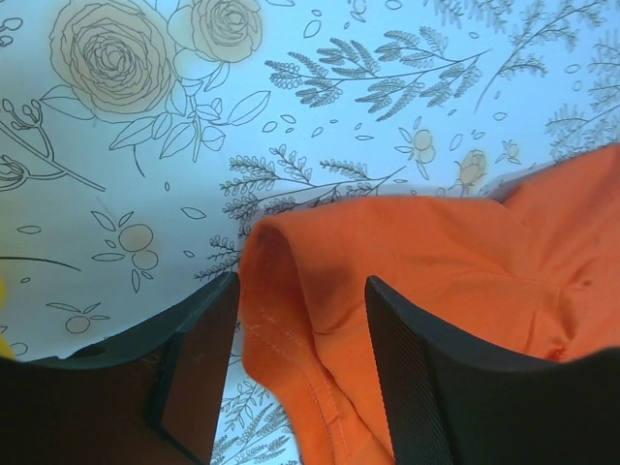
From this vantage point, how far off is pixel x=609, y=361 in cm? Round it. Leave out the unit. 3
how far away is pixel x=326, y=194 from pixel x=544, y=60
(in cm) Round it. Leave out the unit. 14
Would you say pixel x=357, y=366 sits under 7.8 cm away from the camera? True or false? false
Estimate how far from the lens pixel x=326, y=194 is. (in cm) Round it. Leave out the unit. 18
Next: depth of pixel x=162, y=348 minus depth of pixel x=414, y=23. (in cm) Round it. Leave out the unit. -9
